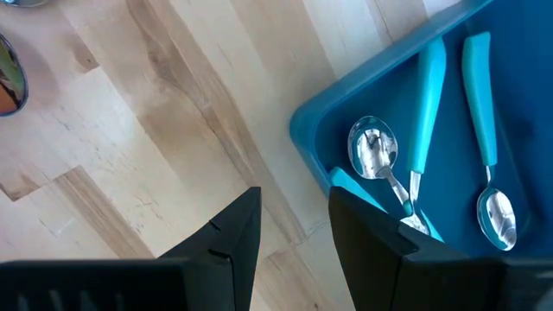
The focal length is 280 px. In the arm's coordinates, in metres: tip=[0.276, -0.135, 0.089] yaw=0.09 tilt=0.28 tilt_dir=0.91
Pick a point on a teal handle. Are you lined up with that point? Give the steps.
Teal handle: pixel (477, 42)
Spot straight below the gripper: (263, 159)
Error right in the picture ≈ 0.161 m
Error up in the picture ≈ 0.087 m
Picture right, in the arm's axes = (cos(yaw), sin(yaw)) = (cos(0.09), sin(0.09)) = (0.996, 0.090)
Picture up, in the arm's axes = (-sin(yaw), cos(yaw)) = (-0.090, 0.996)
Move = error right · picture right + error up · picture up = 0.161 · (0.996, 0.090) + 0.087 · (-0.090, 0.996) = (0.153, 0.101) m
Goal = tip + move = (0.276, -0.135) + (0.153, 0.101) = (0.429, -0.034) m
Length of the move = √(0.153² + 0.101²) = 0.183 m
Lined up (within 0.02 m)? 0.183 ≥ 0.02, so no
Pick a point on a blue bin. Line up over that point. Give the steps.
Blue bin: pixel (375, 92)
Spot straight below the gripper: (263, 159)
Error right in the picture ≈ 0.085 m
Error up in the picture ≈ 0.049 m
Picture right, in the arm's axes = (cos(yaw), sin(yaw)) = (cos(0.09), sin(0.09)) = (0.996, 0.090)
Picture up, in the arm's axes = (-sin(yaw), cos(yaw)) = (-0.090, 0.996)
Move = error right · picture right + error up · picture up = 0.085 · (0.996, 0.090) + 0.049 · (-0.090, 0.996) = (0.080, 0.056) m
Goal = tip + move = (0.276, -0.135) + (0.080, 0.056) = (0.356, -0.079) m
Length of the move = √(0.080² + 0.056²) = 0.098 m
Lined up before the move (within 0.02 m)? 0.098 ≥ 0.02, so no
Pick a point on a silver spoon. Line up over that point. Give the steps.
Silver spoon: pixel (494, 208)
Spot straight below the gripper: (263, 159)
Error right in the picture ≈ 0.209 m
Error up in the picture ≈ -0.051 m
Picture right, in the arm's axes = (cos(yaw), sin(yaw)) = (cos(0.09), sin(0.09)) = (0.996, 0.090)
Picture up, in the arm's axes = (-sin(yaw), cos(yaw)) = (-0.090, 0.996)
Move = error right · picture right + error up · picture up = 0.209 · (0.996, 0.090) + (-0.051) · (-0.090, 0.996) = (0.213, -0.032) m
Goal = tip + move = (0.276, -0.135) + (0.213, -0.032) = (0.489, -0.167) m
Length of the move = √(0.213² + (-0.032)²) = 0.215 m
Lined up before the move (within 0.02 m)? 0.215 ≥ 0.02, so no
